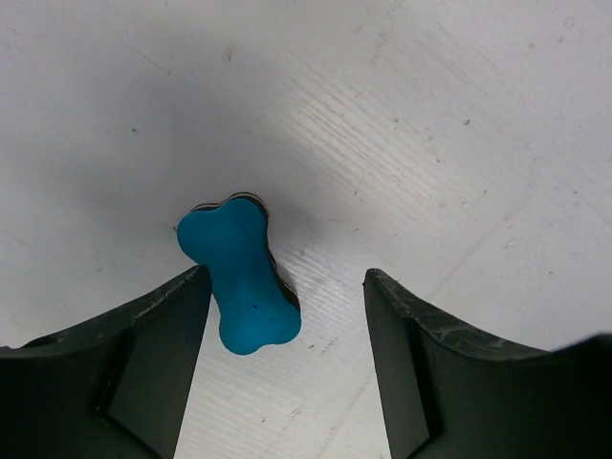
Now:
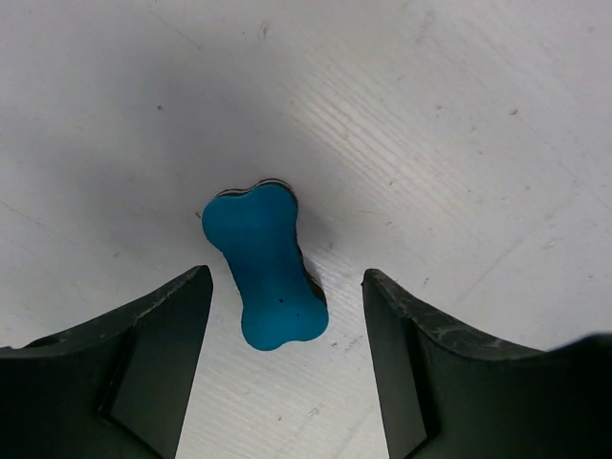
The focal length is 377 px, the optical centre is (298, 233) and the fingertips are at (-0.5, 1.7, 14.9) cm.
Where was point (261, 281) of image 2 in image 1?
[236, 289]
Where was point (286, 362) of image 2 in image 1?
[265, 365]
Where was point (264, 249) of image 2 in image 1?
[234, 258]
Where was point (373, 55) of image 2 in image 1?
[331, 75]
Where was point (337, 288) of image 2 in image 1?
[310, 293]
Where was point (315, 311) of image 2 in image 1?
[288, 315]
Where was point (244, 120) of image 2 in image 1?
[214, 139]
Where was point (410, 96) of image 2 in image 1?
[369, 111]
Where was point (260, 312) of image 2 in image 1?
[236, 318]
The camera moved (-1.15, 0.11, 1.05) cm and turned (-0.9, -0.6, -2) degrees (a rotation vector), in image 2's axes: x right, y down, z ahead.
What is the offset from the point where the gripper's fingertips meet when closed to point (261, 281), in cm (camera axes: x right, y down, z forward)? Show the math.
Same point in image 1: (236, 289)
Lens distortion: small
Without the rotation = (236, 289) rotated by (0.9, 0.6, 2) degrees = (238, 281)
Shift in x = 238 - 261 = -23 px
Pixels from centre = 238 - 298 = -60 px
Depth = (focal length * move right - pixels from centre * move ahead) / shift = (377 * (-1.15) - (-60) * 1.05) / (-23) = (-433.55 - (-63)) / (-23) = -370.55 / (-23) = 16.1 cm
Right of the camera = (x - centre x) * depth / focal length = (261 - 298) * 16.1 / 377 = -1.6 cm
Down from the camera = (y - centre y) * depth / focal length = (281 - 233) * 16.1 / 377 = 2.0 cm
From the fingertips = (right, down, depth) - fingertips = (-1.6, 2.0, 16.1) - (-0.5, 1.7, 14.9) = (-1.1, 0.3, 1.2) cm
If I closed now, would that point be between the fingertips? maybe
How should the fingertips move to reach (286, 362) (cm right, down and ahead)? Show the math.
Same point in image 1: (265, 365)
Lens distortion: small
Without the rotation = (265, 365) rotated by (0.9, 0.6, 2) degrees = (265, 357)
Shift in x = 265 - 286 = -21 px
Pixels from centre = 265 - 298 = -33 px
Depth = (focal length * move right - pixels from centre * move ahead) / shift = (377 * (-1.15) - (-33) * 1.05) / (-21) = (-433.55 - (-34.65)) / (-21) = -398.9 / (-21) = 19.0 cm
Right of the camera = (x - centre x) * depth / focal length = (286 - 298) * 19.0 / 377 = -0.6 cm
Down from the camera = (y - centre y) * depth / focal length = (362 - 233) * 19.0 / 377 = 6.5 cm
From the fingertips = (right, down, depth) - fingertips = (-0.6, 6.5, 19.0) - (-0.5, 1.7, 14.9) = (-0.1, 4.8, 4.1) cm
If I closed now, would that point be between the fingertips? no
